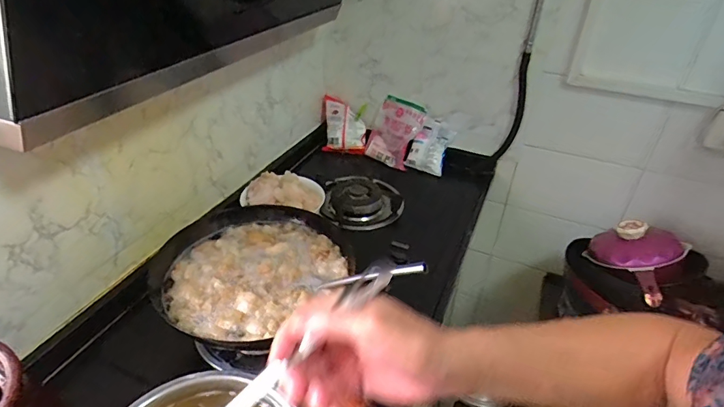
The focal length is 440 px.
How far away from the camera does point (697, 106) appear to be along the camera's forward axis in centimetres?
109.2

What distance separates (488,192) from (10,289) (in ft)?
4.203

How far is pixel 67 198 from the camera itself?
0.688 metres

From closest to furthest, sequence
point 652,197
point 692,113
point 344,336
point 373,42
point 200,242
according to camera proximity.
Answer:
point 344,336 < point 200,242 < point 692,113 < point 652,197 < point 373,42

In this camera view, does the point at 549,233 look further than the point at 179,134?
Yes

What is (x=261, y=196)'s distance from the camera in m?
0.977

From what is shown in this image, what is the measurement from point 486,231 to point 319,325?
135.6cm

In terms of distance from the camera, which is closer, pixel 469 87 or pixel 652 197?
pixel 652 197

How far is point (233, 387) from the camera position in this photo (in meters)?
0.618

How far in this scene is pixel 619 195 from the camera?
1.323 m

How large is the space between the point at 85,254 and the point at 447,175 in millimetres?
1033

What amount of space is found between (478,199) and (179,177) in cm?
96.8

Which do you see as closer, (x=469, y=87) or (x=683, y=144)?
(x=683, y=144)

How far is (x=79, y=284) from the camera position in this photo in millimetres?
756

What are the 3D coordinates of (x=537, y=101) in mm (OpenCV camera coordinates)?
(512, -298, 1282)

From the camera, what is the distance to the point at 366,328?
303 millimetres

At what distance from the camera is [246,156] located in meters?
1.178

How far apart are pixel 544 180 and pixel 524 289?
466mm

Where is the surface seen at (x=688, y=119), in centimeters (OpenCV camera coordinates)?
(82.0, -21.2, 110.1)

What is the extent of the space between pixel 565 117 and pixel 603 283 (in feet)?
1.568

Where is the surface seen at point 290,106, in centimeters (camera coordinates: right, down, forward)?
(-22.5, -30.5, 138.1)

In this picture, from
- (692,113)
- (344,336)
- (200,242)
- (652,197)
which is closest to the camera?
(344,336)

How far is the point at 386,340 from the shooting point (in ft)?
0.990
